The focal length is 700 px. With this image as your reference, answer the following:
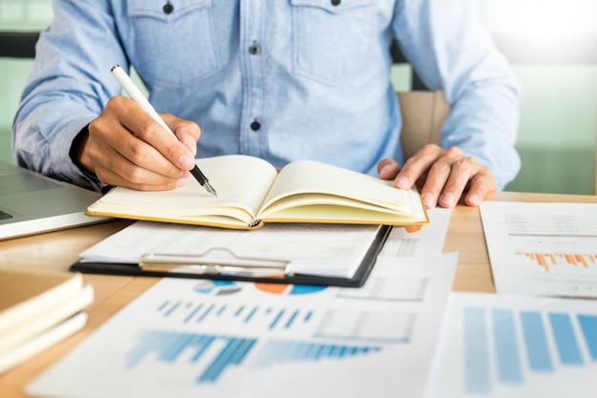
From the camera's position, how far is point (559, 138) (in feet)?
7.41

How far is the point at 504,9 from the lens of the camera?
86.0 inches

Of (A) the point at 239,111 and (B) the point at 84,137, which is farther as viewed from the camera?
(A) the point at 239,111

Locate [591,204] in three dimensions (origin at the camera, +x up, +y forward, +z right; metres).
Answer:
(-0.01, 0.97, 0.40)

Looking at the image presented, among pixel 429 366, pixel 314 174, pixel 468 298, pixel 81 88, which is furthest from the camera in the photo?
pixel 81 88

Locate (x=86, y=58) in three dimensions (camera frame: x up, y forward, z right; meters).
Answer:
(0.27, 1.37, -0.41)

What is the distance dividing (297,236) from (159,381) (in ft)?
1.07

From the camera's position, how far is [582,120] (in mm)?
2230

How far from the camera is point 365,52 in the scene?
1480 mm

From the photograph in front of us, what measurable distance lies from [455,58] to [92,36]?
2.43ft

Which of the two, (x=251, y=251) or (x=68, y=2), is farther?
(x=68, y=2)

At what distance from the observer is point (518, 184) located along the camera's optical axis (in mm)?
2350

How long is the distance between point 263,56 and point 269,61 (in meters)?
0.02

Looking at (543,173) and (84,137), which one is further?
(543,173)

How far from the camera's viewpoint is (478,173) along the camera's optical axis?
3.47 feet

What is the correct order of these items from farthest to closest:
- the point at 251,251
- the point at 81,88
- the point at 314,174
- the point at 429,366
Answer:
the point at 81,88, the point at 314,174, the point at 251,251, the point at 429,366

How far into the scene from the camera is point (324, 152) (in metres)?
1.48

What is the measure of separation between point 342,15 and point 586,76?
109 cm

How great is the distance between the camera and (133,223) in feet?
2.80

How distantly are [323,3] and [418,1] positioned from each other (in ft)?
0.64

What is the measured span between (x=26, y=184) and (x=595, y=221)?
0.79 metres

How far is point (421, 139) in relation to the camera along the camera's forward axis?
1521mm

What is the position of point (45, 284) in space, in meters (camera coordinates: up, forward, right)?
(-0.07, 0.56, -0.20)
